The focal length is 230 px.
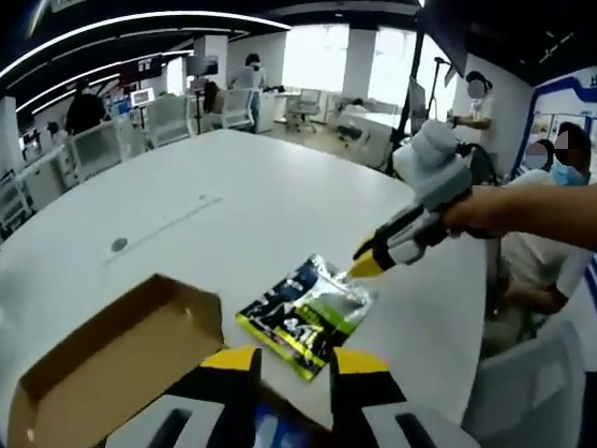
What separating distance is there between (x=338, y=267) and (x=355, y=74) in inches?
179.24

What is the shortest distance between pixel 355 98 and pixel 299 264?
447.6cm

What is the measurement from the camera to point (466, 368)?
0.197 metres

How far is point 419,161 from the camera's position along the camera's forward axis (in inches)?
7.26

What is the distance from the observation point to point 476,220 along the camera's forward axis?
16.7 centimetres

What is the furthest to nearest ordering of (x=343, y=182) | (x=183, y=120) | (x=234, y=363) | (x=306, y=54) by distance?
(x=306, y=54), (x=183, y=120), (x=343, y=182), (x=234, y=363)

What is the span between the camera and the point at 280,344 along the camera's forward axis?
0.231 meters

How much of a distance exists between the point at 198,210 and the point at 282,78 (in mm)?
5159

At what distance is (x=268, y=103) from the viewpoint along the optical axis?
3.425 m

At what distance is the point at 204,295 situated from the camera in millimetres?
162

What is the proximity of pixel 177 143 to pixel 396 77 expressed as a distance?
13.334 feet

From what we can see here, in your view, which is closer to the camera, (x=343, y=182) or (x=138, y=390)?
(x=138, y=390)

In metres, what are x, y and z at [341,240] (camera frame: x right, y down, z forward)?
(0.076, 0.029, 0.395)

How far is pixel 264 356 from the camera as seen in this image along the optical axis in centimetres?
21.9

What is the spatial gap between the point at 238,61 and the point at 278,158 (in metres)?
5.646

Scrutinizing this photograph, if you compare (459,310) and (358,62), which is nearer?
(459,310)

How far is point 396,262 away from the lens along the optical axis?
0.226 meters

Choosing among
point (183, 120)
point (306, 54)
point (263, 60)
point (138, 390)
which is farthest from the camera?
point (263, 60)

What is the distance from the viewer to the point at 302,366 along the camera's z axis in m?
0.211

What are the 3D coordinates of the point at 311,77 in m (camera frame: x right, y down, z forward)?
(0.276, -3.117, 4.080)

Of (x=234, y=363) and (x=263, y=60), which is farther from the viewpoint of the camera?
(x=263, y=60)

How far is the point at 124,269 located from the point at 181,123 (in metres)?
2.327

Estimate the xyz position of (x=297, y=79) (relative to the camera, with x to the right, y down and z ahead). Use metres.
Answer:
(-0.015, -3.168, 4.237)
